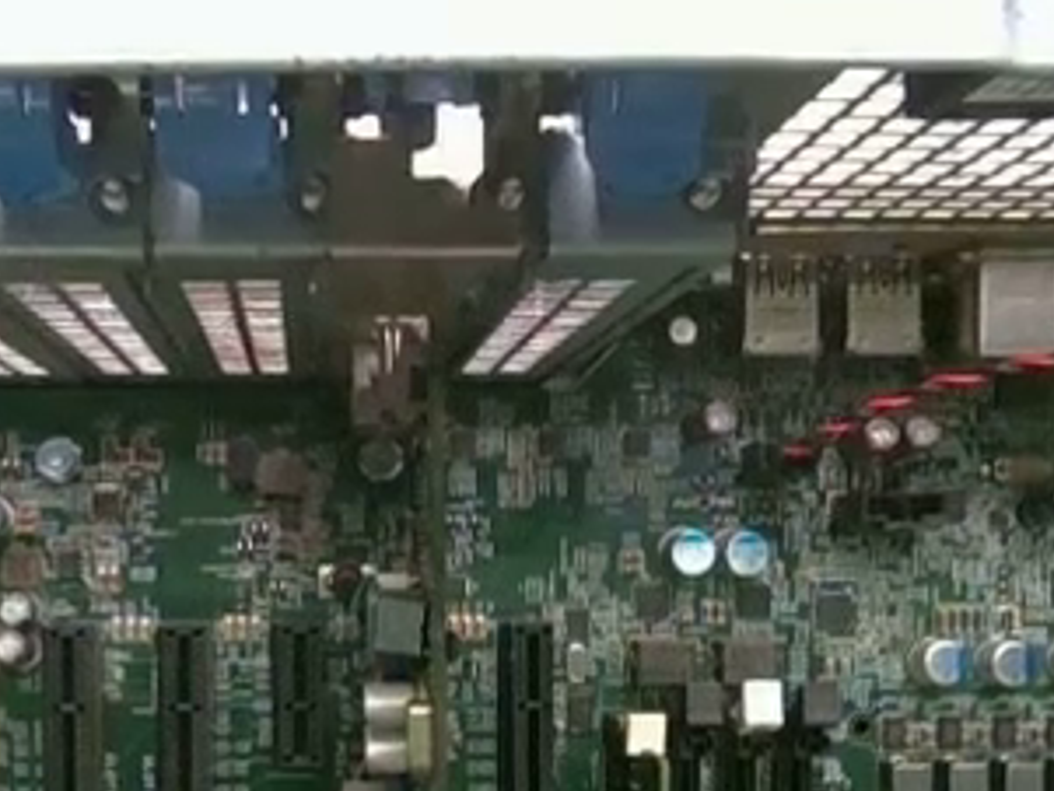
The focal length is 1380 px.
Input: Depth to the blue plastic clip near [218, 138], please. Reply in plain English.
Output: The camera depth at the blue plastic clip near [218, 138] is 0.130 m.
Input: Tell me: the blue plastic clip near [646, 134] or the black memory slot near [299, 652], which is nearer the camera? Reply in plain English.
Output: For the blue plastic clip near [646, 134] versus the black memory slot near [299, 652], closer to the camera is the blue plastic clip.
